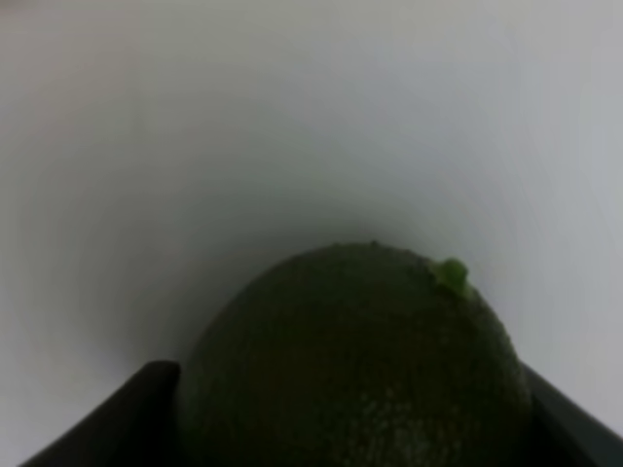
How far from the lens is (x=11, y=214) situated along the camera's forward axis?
0.397 feet

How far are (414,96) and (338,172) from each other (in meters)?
0.021

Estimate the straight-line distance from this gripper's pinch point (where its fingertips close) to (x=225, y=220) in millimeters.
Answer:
41

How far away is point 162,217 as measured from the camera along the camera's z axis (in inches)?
4.88

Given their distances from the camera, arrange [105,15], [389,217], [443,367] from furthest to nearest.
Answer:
[389,217] > [105,15] > [443,367]

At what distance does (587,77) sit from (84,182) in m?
0.103

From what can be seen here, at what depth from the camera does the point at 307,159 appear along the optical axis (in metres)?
0.121

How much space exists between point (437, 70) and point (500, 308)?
59 mm

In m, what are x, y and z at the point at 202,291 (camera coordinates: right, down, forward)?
(-0.025, 0.012, 0.131)

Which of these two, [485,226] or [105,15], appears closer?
[105,15]

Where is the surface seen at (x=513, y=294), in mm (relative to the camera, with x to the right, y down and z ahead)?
(46, 13, 139)

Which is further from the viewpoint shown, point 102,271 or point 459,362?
point 102,271

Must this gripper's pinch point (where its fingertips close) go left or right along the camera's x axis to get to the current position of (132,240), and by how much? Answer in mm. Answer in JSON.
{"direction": "left", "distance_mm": 42}

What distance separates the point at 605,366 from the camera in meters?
0.150

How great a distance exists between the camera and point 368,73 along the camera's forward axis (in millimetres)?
114

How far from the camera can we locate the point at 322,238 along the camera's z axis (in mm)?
128

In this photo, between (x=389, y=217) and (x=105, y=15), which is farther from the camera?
(x=389, y=217)

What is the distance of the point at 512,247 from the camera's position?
5.25 inches

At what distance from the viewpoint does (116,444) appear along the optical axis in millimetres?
81

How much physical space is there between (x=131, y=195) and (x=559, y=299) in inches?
3.92

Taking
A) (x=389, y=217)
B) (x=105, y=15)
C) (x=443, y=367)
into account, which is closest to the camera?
(x=443, y=367)

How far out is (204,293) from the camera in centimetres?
13.2

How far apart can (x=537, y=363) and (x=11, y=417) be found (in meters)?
0.129

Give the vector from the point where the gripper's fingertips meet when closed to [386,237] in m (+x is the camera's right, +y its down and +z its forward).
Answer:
(0.012, -0.030, 0.005)

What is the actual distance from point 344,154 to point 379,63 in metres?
0.019

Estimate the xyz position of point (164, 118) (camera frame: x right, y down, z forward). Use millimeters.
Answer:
(-30, -23, 115)
